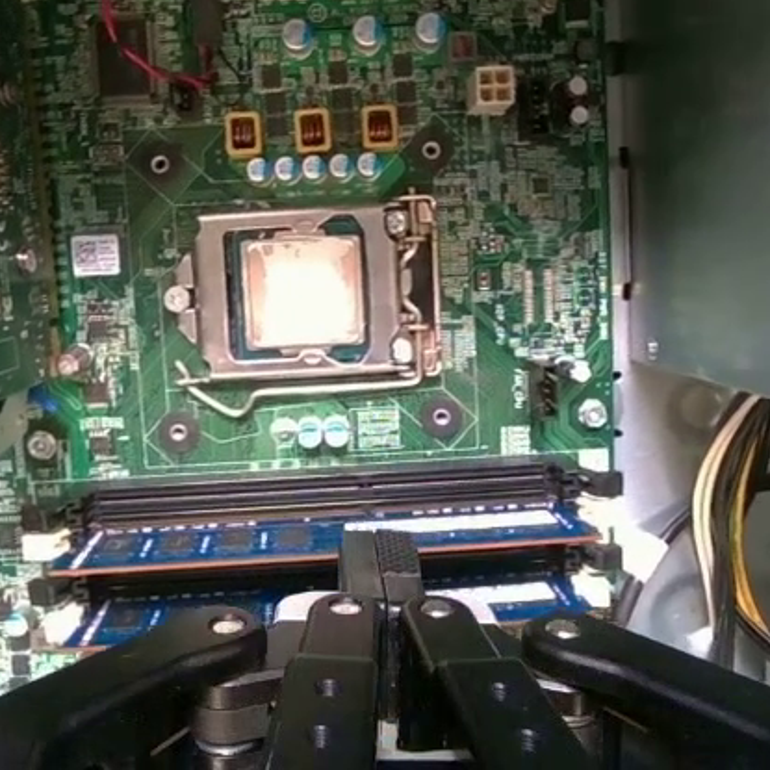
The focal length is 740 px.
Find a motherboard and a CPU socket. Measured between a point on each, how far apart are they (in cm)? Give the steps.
Motherboard: pixel (205, 180), depth: about 20.3 cm
CPU socket: pixel (303, 295), depth: about 20.2 cm
Gap in the image plane: about 4.2 cm
Depth gap = 20.3 - 20.2 = 0.1 cm
Total distance = sqrt(gap in the image plane^2 + depth gap^2) = sqrt(4.2^2 + 0.1^2) = 4.2 cm
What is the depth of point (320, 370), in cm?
20.2
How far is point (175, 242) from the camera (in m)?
0.205
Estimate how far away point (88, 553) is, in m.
0.188
